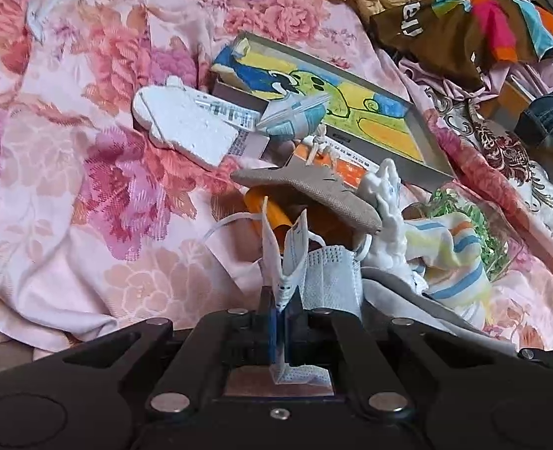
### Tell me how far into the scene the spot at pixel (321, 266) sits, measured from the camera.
16.0 centimetres

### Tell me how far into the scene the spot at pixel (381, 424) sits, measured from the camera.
5.6 centimetres

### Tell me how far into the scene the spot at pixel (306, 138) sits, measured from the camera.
40.7 centimetres

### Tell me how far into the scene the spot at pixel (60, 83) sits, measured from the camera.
24.7 centimetres

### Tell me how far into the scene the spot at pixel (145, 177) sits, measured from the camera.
26.1 centimetres

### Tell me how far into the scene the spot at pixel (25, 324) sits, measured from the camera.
15.7 centimetres

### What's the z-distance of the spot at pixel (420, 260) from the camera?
31.8 centimetres

